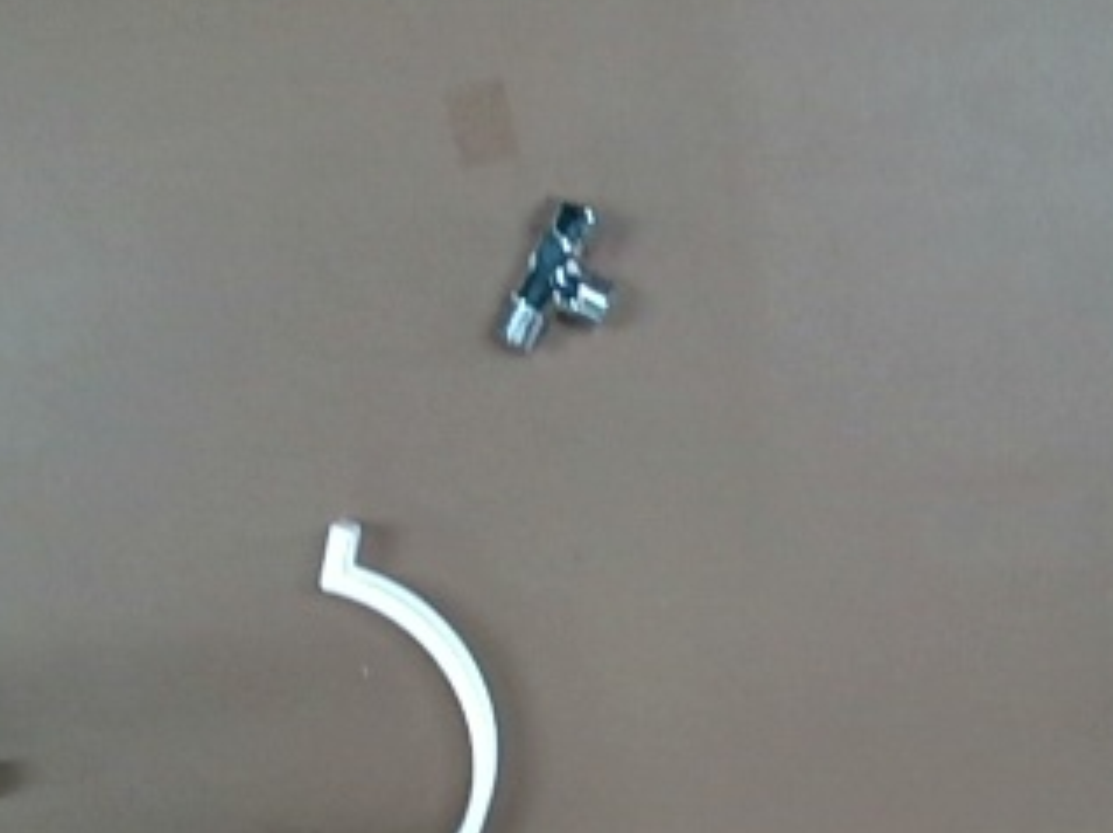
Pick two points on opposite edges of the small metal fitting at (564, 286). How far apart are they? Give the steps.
Physical span ≈ 3.6 cm
Edge pixels: (525, 267), (609, 309)
Span in pixels = sqrt((609 - 525)^2 + (309 - 267)^2) = 94 px
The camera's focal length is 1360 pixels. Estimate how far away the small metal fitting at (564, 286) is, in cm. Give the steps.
Depth = focal length * physical span / span in pixels = 1360 * 3.6 / 94 = 52.1 cm
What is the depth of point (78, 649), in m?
0.561
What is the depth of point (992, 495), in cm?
54.7
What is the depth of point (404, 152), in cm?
52.7
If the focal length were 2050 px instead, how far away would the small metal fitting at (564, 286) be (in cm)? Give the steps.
Depth = focal length * physical span / span in pixels = 2050 * 3.6 / 94 = 78.5 cm
